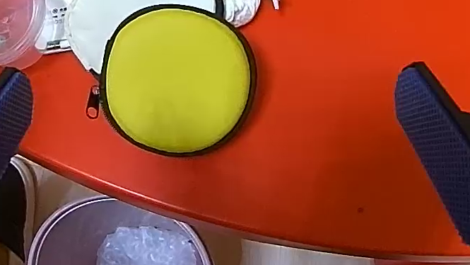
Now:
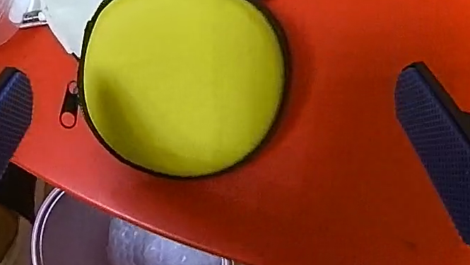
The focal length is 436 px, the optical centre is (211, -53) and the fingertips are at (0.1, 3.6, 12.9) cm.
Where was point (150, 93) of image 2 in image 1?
[155, 86]
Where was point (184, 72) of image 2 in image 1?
[179, 72]
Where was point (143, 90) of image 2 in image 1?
[150, 84]
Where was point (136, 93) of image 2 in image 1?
[145, 87]
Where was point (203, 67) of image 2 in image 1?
[192, 69]
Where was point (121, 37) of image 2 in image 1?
[133, 50]
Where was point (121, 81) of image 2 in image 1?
[132, 82]
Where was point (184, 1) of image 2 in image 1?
[178, 23]
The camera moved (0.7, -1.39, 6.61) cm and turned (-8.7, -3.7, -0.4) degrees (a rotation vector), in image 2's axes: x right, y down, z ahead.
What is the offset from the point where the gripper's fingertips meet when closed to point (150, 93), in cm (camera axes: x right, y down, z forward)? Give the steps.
Same point in image 1: (155, 86)
Lens distortion: small
Without the rotation = (155, 86) rotated by (8.7, 3.7, 0.4) degrees = (184, 15)
Disparity in y = 15 − 93 = -78 px
Pixels from centre = 15 − (-53) = 68 px
Depth = (focal length × move down − pixels from centre × move ahead) / disparity = (436 × (-1.39) − 68 × 6.61) / (-78) = (-606.04 − 449.48) / (-78) = -1055.52 / (-78) = 13.5 cm
Right of the camera ≈ -2.0 cm
Down from the camera ≈ 4.8 cm
From the fingertips = (right, down, depth) − fingertips = (-2.0, 4.8, 13.5) − (0.1, 3.6, 12.9) = (-2.1, 1.2, 0.6) cm
Between the fingers? maybe
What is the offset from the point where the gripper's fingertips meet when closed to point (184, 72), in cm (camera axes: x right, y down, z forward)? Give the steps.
Same point in image 1: (179, 72)
Lens distortion: small
Without the rotation = (179, 72) rotated by (8.7, 3.7, 0.4) degrees = (207, 2)
Disparity in y = 2 − 72 = -70 px
Pixels from centre = 2 − (-53) = 55 px
Depth = (focal length × move down − pixels from centre × move ahead) / disparity = (436 × (-1.39) − 55 × 6.61) / (-70) = (-606.04 − 363.55) / (-70) = -969.59 / (-70) = 13.9 cm
Right of the camera = (x − centre x) × depth / focal length = (184 − 211) × 13.9 / 436 = -0.9 cm
Down from the camera = (y − centre y) × depth / focal length = (72 − (-53)) × 13.9 / 436 = 4.0 cm
From the fingertips = (right, down, depth) − fingertips = (-0.9, 4.0, 13.9) − (0.1, 3.6, 12.9) = (-1.0, 0.4, 1.0) cm
Between the fingers? maybe
